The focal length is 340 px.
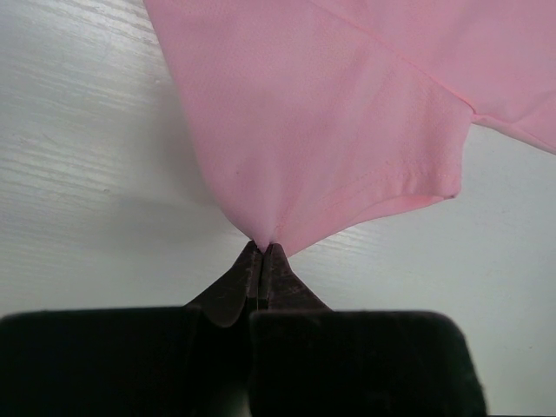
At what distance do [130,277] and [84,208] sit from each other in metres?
0.04

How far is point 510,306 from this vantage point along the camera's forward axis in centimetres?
26.8

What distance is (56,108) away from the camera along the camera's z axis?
5.52 inches

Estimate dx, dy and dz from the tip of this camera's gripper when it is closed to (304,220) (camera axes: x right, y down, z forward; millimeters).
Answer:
(19, -13, 31)

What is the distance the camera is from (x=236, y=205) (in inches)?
6.61

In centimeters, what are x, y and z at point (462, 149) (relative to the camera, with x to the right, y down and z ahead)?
(10.6, -3.7, 19.7)

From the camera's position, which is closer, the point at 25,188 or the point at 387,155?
the point at 25,188

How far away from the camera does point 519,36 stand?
18.7 centimetres

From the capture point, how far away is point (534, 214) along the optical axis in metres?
0.24

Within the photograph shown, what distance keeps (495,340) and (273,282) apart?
0.886ft

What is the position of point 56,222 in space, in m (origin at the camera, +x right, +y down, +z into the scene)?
(-0.103, 0.004, 0.155)

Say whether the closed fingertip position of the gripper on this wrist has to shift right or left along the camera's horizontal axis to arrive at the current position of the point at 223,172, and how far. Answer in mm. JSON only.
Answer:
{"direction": "left", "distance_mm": 22}

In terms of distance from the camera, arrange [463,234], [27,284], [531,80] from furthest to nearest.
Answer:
[463,234]
[531,80]
[27,284]

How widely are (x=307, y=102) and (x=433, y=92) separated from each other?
0.07 meters

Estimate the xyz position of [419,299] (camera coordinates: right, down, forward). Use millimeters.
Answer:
(97, 60, 238)

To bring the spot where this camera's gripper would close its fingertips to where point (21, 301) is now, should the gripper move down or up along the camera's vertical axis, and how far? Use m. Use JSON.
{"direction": "down", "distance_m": 0.027}

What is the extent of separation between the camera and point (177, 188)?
16.5cm

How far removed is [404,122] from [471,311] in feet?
0.55

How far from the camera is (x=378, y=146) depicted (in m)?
0.18

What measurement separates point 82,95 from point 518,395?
16.35 inches

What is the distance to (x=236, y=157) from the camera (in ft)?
0.54

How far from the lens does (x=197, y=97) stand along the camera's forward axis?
154mm

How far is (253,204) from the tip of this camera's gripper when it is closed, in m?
0.03

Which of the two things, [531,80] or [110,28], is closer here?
[110,28]

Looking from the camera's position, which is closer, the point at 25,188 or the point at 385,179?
the point at 25,188

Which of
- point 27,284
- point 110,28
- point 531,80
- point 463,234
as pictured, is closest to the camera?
point 110,28

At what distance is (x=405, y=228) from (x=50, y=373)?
0.681ft
